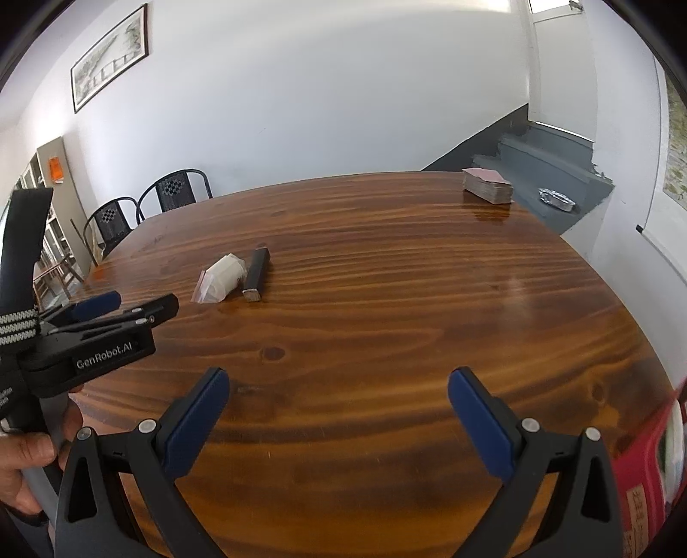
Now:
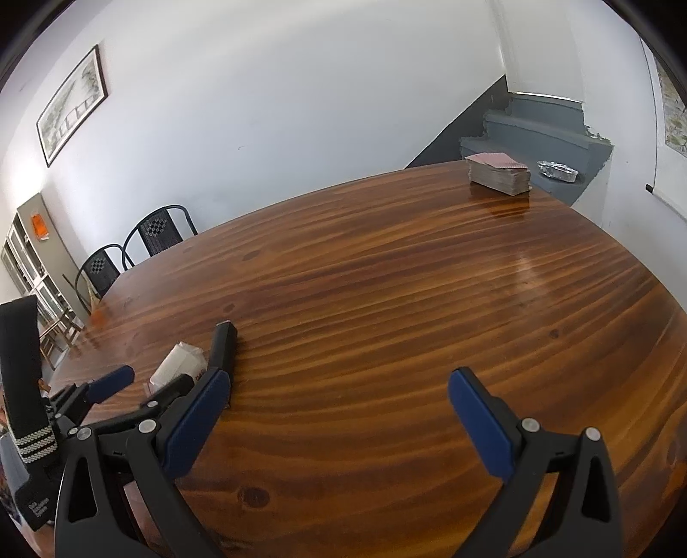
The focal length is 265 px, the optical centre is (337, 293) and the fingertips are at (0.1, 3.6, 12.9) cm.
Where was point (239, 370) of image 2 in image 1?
[269, 279]
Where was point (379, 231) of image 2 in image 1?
[381, 211]
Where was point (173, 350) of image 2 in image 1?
[222, 259]
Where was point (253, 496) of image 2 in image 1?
[271, 353]
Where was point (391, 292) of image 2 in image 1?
[388, 246]
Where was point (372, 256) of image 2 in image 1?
[375, 225]
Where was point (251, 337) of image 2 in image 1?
[278, 262]
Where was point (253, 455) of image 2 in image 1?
[276, 327]
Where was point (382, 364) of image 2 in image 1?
[375, 283]
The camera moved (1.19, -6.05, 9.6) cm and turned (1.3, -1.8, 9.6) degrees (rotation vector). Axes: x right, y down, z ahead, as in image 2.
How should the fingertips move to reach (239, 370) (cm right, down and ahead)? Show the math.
In image 1: (269, 279)
Lens distortion: too large to triangulate
Depth by eye ≈ 20.4 cm
Right of the camera ≈ -8.2 cm
Down from the camera ≈ 6.4 cm
From the fingertips = (right, down, depth) - fingertips = (-8.2, 6.4, 20.4) - (0.1, 3.6, 12.9) = (-8.3, 2.8, 7.5) cm
Between the fingers? no
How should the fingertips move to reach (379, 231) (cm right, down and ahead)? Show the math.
In image 1: (381, 211)
Lens distortion: too large to triangulate
Depth by eye ≈ 31.7 cm
Right of the camera ≈ 5.1 cm
Down from the camera ≈ -7.6 cm
From the fingertips = (right, down, depth) - fingertips = (5.1, -7.6, 31.7) - (0.1, 3.6, 12.9) = (5.0, -11.2, 18.8) cm
Between the fingers? no
